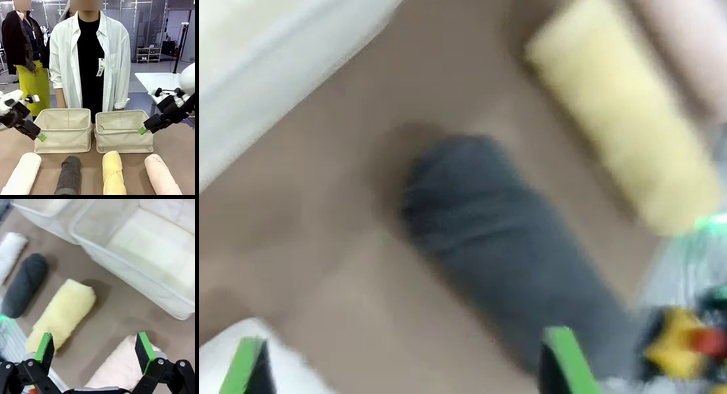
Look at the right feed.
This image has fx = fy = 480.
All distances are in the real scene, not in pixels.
pixel (556,11) / pixel (508,201) distance - 23 cm
pixel (468,118) camera depth - 36 cm
extra depth of pixel (556,11) over pixel (508,201) - 14 cm
point-to-point distance pixel (468,118)–pixel (430,201) - 11 cm
pixel (724,34) camera range - 45 cm
estimated depth of pixel (605,147) - 39 cm
pixel (430,201) distance from lens - 28 cm
